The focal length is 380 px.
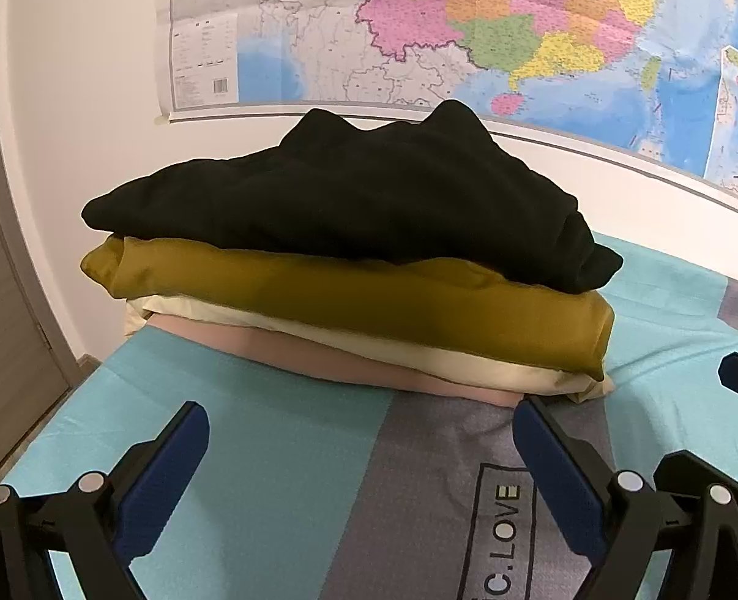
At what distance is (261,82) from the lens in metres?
0.436

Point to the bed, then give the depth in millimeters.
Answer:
(248,488), 189 millimeters

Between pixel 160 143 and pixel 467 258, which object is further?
pixel 160 143

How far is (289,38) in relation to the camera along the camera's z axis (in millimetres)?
390

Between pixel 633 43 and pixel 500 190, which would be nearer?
pixel 500 190

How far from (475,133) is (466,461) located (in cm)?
24.8

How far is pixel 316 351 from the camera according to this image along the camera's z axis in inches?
10.12

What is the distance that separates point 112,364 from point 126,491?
25.5cm

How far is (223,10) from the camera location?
1.242 ft

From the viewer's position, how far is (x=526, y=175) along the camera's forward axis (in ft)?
0.789

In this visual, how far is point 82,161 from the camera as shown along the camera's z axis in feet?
1.973

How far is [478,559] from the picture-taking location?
0.517ft

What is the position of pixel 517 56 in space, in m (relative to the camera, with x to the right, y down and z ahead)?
(0.171, -0.275, 0.338)

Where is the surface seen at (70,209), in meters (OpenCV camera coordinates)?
(-0.739, -0.224, 0.697)

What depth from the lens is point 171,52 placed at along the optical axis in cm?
43.0

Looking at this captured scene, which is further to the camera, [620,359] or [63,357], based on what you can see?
[63,357]

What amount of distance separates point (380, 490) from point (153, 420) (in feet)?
0.521

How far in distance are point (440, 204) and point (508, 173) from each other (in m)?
0.065
